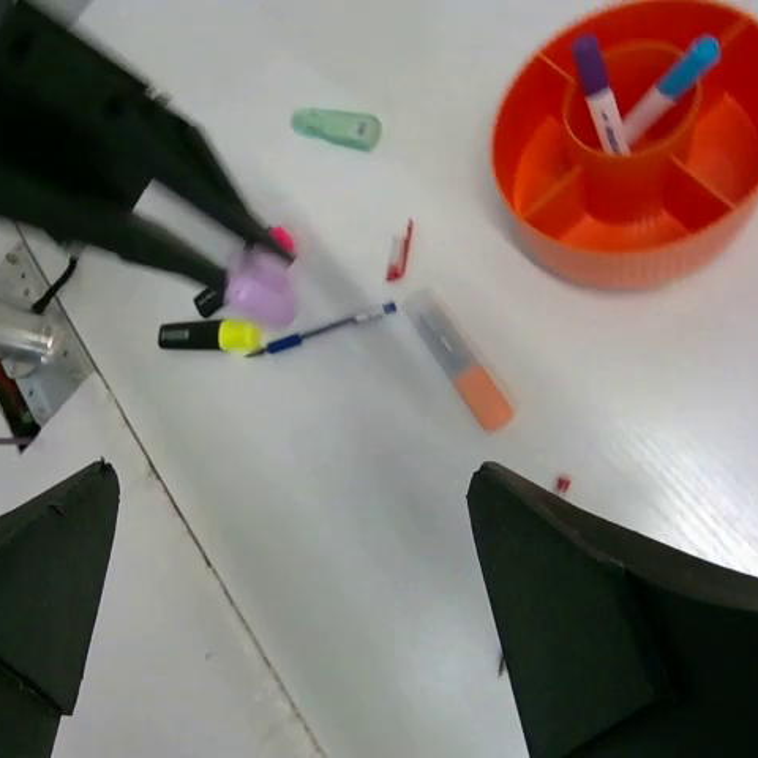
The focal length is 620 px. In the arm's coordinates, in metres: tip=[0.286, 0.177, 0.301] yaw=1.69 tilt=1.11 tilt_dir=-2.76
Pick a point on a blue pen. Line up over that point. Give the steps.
Blue pen: at (701, 56)
Spot straight below the gripper: (510, 494)
Offset right in the picture ≈ 0.122 m
Offset up in the picture ≈ 0.195 m
Picture right, in the arm's axes = (cos(yaw), sin(yaw)) = (cos(1.69), sin(1.69)) = (-0.119, 0.993)
Picture up, in the arm's axes = (-sin(yaw), cos(yaw)) = (-0.993, -0.119)
Move = offset right * picture right + offset up * picture up = 0.122 * (-0.119, 0.993) + 0.195 * (-0.993, -0.119) = (-0.208, 0.098) m
Goal = tip + move = (0.286, 0.177) + (-0.208, 0.098) = (0.078, 0.275) m
Length of the move = sqrt((-0.208)^2 + 0.098^2) = 0.230 m
Already lined up (within 0.02 m)? 0.230 >= 0.02, so no
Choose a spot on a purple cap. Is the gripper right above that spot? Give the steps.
Purple cap: at (586, 51)
Spot straight below the gripper: (510, 494)
Offset right in the picture ≈ 0.075 m
Offset up in the picture ≈ 0.215 m
Picture right, in the arm's axes = (cos(yaw), sin(yaw)) = (cos(1.69), sin(1.69)) = (-0.119, 0.993)
Picture up, in the arm's axes = (-sin(yaw), cos(yaw)) = (-0.993, -0.119)
Move = offset right * picture right + offset up * picture up = 0.075 * (-0.119, 0.993) + 0.215 * (-0.993, -0.119) = (-0.222, 0.049) m
Goal = tip + move = (0.286, 0.177) + (-0.222, 0.049) = (0.064, 0.226) m
Length of the move = sqrt((-0.222)^2 + 0.049^2) = 0.227 m
Lined up (within 0.02 m)? 0.227 >= 0.02, so no
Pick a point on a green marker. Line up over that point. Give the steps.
Green marker: at (341, 127)
Spot straight below the gripper: (510, 494)
Offset right in the picture ≈ -0.111 m
Offset up in the picture ≈ 0.302 m
Picture right, in the arm's axes = (cos(yaw), sin(yaw)) = (cos(1.69), sin(1.69)) = (-0.119, 0.993)
Picture up, in the arm's axes = (-sin(yaw), cos(yaw)) = (-0.993, -0.119)
Move = offset right * picture right + offset up * picture up = -0.111 * (-0.119, 0.993) + 0.302 * (-0.993, -0.119) = (-0.287, -0.146) m
Goal = tip + move = (0.286, 0.177) + (-0.287, -0.146) = (-0.001, 0.031) m
Length of the move = sqrt((-0.287)^2 + (-0.146)^2) = 0.322 m
Already lined up (within 0.02 m)? 0.322 >= 0.02, so no
